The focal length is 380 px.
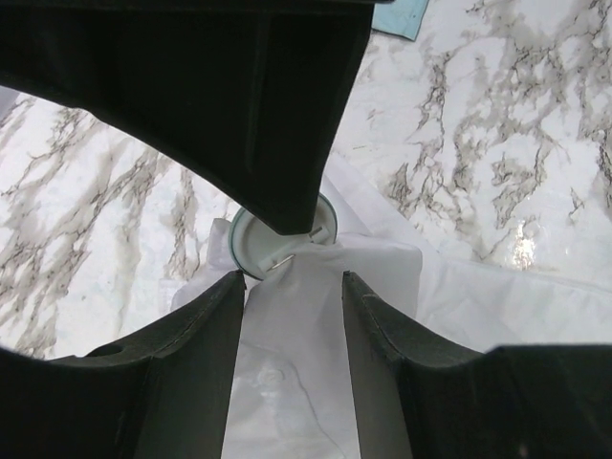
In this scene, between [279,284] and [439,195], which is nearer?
[279,284]

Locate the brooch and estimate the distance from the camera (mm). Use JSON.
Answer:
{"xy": [251, 245], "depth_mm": 142}

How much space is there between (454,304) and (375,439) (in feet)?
0.805

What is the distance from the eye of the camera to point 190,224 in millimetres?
368

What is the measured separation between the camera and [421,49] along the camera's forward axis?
40.1 cm

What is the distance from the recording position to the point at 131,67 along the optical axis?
82 mm

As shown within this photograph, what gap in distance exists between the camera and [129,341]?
81mm

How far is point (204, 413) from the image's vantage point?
90 millimetres

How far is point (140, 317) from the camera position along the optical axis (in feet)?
1.119

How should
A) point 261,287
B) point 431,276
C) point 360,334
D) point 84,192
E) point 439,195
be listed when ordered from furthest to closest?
point 84,192 → point 439,195 → point 431,276 → point 261,287 → point 360,334

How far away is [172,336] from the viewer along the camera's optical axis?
0.274 feet

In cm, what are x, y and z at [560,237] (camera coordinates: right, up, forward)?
(20.9, -0.3, 30.7)

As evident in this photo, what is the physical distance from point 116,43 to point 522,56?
42.0cm

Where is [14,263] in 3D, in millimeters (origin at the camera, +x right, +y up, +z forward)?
(-306, -31, 386)

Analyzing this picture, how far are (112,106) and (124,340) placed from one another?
0.171 ft

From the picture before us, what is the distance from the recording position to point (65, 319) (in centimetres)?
35.3

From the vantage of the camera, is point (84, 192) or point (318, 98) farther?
point (84, 192)
